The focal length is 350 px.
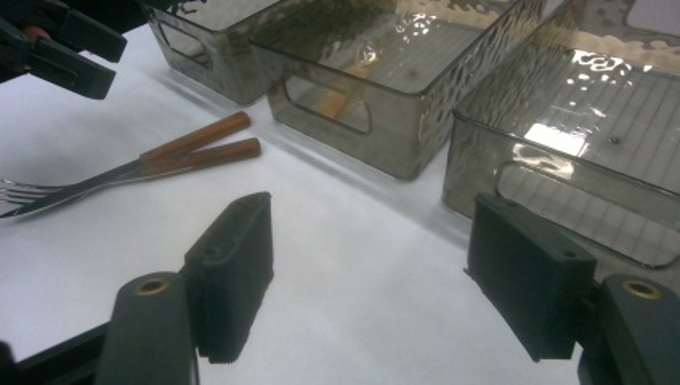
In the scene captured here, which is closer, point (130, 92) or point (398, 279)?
point (398, 279)

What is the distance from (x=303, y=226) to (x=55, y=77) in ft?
0.60

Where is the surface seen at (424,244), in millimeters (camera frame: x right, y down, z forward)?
(55, 32, 224)

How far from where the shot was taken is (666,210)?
0.14 meters

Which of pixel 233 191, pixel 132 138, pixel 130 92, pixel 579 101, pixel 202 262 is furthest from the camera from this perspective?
pixel 130 92

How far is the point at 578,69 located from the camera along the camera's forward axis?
330mm

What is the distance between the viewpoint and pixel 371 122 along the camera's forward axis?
23.7 centimetres

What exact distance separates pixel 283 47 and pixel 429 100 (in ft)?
0.50

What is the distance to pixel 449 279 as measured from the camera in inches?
8.13

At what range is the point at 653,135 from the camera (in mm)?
267

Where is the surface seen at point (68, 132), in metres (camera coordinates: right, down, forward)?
(-0.271, -0.062, 0.346)

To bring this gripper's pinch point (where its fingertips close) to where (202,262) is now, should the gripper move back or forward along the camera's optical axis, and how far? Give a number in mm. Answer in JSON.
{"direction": "back", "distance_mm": 46}

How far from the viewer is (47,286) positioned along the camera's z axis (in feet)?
0.76

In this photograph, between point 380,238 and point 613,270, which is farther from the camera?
point 380,238

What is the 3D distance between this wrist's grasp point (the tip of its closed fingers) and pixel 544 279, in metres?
0.05

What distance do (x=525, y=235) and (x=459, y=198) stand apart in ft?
0.51

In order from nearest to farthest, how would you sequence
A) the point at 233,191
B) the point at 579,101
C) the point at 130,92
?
the point at 233,191
the point at 579,101
the point at 130,92

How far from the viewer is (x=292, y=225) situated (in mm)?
245

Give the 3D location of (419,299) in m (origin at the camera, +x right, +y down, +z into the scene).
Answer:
(0.047, 0.061, 0.201)

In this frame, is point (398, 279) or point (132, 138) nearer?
point (398, 279)

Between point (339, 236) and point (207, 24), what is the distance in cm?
34.6

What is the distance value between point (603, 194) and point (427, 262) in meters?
0.10

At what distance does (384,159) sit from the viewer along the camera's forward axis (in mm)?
255

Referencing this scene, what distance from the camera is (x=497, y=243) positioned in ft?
0.29

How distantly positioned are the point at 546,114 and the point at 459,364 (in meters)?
0.23

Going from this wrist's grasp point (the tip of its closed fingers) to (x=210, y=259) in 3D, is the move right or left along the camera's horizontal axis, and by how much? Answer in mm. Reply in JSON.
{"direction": "left", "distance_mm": 34}

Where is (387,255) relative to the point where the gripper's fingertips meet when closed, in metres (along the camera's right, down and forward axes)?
(0.022, 0.031, 0.109)
